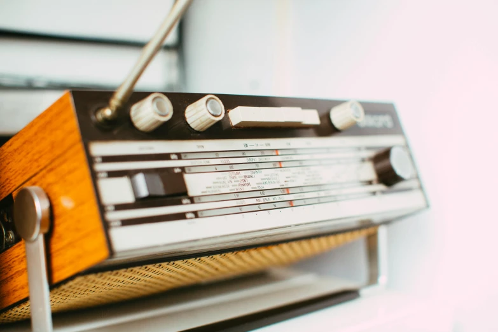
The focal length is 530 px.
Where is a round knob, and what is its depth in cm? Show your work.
Pixel: (32, 212)
Edges: (31, 240), (32, 186)
Span in the image = sqrt((32 - 31)^2 + (240 - 186)^2) = 54 px
Physical span ≈ 3.2 cm
Distance from the camera = focal length * physical span / span in the image = 530 * 3.2 / 54 = 31.4 cm
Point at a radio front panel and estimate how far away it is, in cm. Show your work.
Pixel: (241, 175)
Edges: (93, 177), (414, 167)
Span in the image = sqrt((414 - 93)^2 + (177 - 167)^2) = 321 px
Physical span ≈ 21.3 cm
Distance from the camera = focal length * physical span / span in the image = 530 * 21.3 / 321 = 35.2 cm
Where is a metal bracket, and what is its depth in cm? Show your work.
Pixel: (377, 258)
Edges: (376, 287), (380, 226)
Span in the image = sqrt((380 - 376)^2 + (287 - 226)^2) = 61 px
Physical span ≈ 5.9 cm
Distance from the camera = focal length * physical span / span in the image = 530 * 5.9 / 61 = 51.3 cm
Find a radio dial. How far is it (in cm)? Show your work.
Pixel: (394, 165)
Edges: (374, 168), (413, 163)
Span in the image = sqrt((413 - 374)^2 + (168 - 163)^2) = 39 px
Physical span ≈ 3.1 cm
Distance from the camera = focal length * physical span / span in the image = 530 * 3.1 / 39 = 42.1 cm
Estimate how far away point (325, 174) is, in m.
0.400
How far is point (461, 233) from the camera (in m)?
0.481
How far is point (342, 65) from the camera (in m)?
0.611
